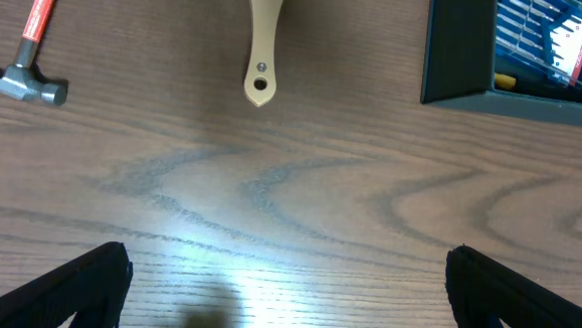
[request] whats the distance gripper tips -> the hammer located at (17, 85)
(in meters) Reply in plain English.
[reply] Looks like 0.245 m.
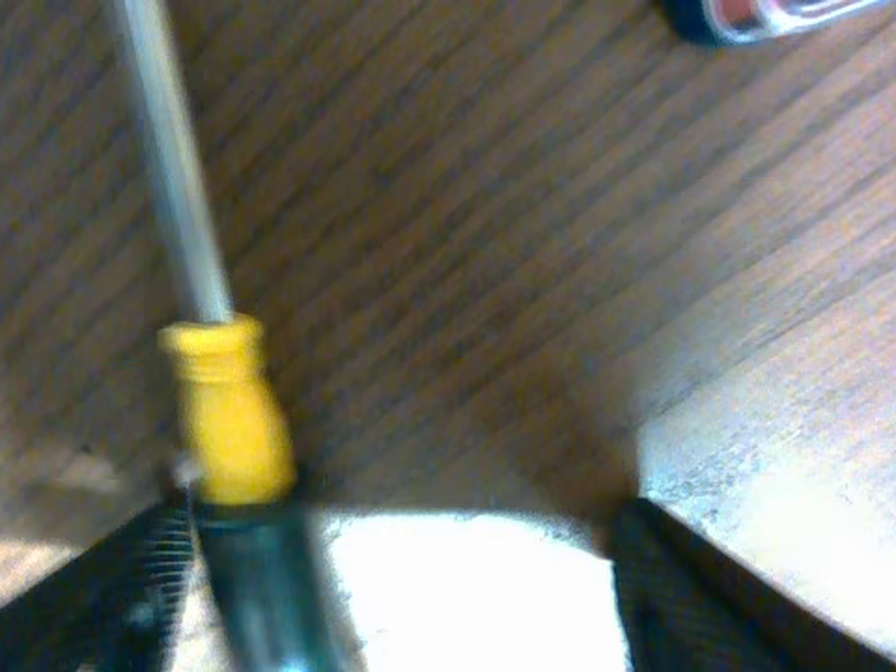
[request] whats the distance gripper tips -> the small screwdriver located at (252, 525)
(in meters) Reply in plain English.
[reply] Looks like 0.021 m.
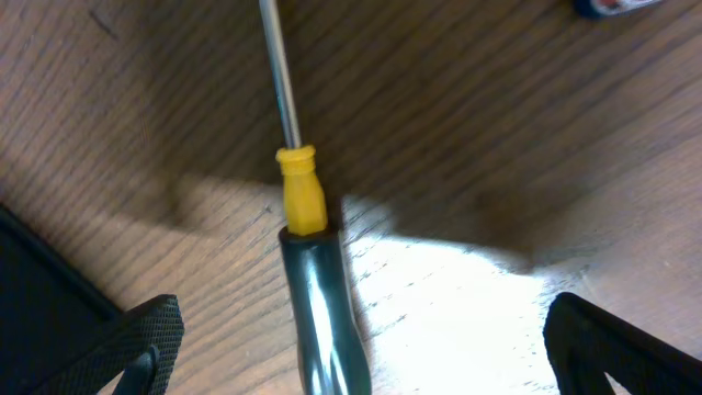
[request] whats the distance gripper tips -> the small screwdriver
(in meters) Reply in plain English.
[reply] Looks like 0.025 m.
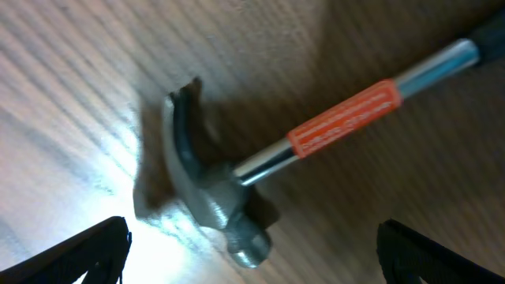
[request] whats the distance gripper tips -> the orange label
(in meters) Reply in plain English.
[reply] Looks like 0.055 m.
